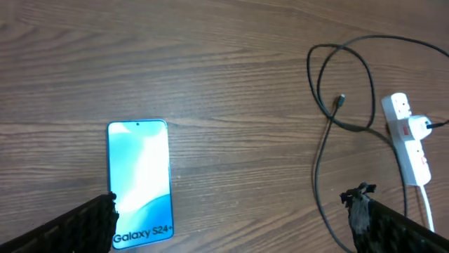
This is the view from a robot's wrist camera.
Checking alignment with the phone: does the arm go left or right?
left

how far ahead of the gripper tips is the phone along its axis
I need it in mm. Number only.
165

